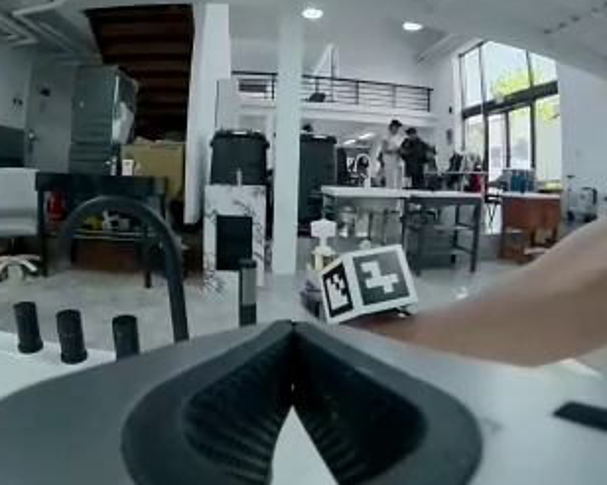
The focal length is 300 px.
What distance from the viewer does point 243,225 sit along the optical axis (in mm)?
2187

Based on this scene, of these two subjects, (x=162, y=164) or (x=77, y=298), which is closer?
(x=77, y=298)

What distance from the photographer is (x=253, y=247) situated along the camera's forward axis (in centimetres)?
223.4

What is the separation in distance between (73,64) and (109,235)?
11.459 ft

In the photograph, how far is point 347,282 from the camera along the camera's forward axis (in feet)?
1.054

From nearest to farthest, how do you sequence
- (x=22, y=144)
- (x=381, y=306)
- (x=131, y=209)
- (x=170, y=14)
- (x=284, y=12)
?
1. (x=381, y=306)
2. (x=131, y=209)
3. (x=284, y=12)
4. (x=170, y=14)
5. (x=22, y=144)

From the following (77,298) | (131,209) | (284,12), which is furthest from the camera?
(284,12)

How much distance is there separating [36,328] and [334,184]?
111.14 inches

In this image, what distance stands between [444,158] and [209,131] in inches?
161.45

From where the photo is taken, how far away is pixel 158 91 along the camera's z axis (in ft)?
11.781

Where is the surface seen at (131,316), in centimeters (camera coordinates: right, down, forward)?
(-28.6, 13.5, 46.6)

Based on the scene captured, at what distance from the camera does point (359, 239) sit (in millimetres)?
3120

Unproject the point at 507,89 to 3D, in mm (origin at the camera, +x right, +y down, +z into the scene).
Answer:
(3660, -2506, 4220)

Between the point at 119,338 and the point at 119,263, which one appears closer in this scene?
the point at 119,338

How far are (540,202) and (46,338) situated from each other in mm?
4407

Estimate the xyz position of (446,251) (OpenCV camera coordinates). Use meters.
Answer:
(1.498, 0.131, 3.030)

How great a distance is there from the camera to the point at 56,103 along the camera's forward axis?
346.8 centimetres

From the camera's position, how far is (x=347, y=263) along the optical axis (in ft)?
1.072

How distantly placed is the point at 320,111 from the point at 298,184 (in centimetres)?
261.4

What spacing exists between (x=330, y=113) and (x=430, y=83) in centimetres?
201.6

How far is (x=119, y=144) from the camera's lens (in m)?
2.651

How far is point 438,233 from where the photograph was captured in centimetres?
303.5

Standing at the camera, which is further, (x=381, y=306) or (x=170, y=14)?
(x=170, y=14)
